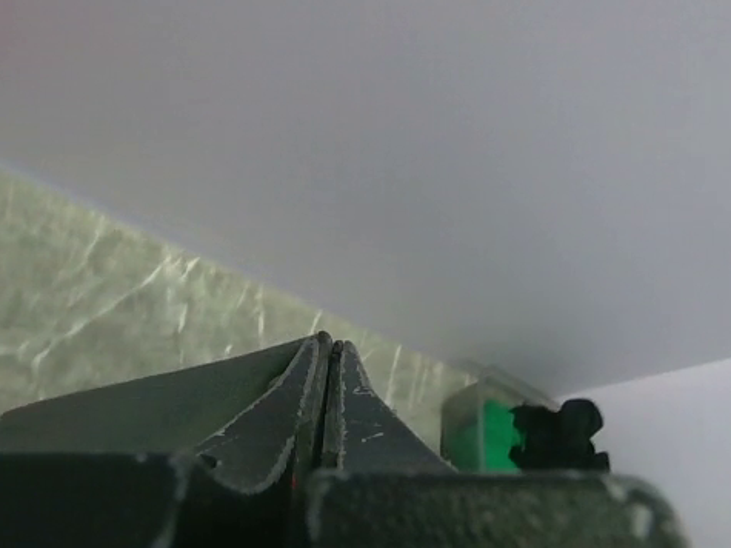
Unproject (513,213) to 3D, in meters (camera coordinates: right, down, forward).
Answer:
(0.139, -0.057, 0.570)

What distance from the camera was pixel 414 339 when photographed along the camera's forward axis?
834 mm

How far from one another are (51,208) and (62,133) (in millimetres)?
87

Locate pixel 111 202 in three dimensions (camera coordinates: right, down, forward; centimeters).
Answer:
(-24.4, -6.9, 57.6)

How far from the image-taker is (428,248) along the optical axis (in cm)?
62.7

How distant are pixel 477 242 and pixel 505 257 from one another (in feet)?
0.15

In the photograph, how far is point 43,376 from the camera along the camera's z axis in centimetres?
49.4

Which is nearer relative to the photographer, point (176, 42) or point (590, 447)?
point (176, 42)

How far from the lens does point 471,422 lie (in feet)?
2.72

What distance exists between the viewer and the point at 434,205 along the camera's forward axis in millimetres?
562

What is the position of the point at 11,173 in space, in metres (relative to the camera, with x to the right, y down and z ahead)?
(-0.316, -0.090, 0.530)

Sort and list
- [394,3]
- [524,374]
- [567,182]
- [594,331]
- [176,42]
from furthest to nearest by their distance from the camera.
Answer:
[524,374]
[594,331]
[567,182]
[176,42]
[394,3]

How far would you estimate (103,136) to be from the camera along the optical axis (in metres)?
0.49

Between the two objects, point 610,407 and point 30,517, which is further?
point 610,407

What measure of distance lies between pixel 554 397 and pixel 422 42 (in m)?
0.79

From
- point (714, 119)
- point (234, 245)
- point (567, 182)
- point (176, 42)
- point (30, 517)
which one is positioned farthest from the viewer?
point (234, 245)

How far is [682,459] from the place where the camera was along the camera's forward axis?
2.861ft

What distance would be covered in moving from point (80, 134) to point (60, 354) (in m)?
0.19

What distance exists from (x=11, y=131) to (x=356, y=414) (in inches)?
20.22

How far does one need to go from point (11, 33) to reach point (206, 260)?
299mm

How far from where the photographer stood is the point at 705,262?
24.96 inches

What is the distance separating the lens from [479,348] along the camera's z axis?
854 mm

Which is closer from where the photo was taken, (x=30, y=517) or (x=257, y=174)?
(x=30, y=517)
